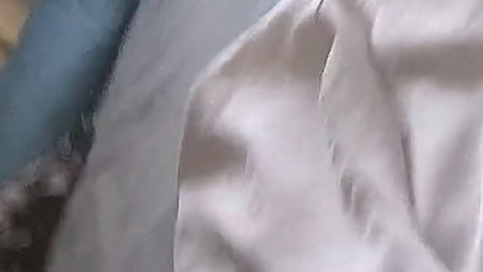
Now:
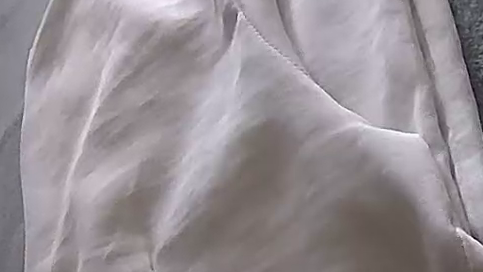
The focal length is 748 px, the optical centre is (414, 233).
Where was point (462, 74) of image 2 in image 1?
out of view
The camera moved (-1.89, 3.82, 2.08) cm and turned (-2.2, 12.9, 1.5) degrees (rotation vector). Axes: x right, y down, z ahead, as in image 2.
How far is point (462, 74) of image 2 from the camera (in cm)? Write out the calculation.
In image 1: out of view, so can't triangulate
Depth by eye: about 18.8 cm
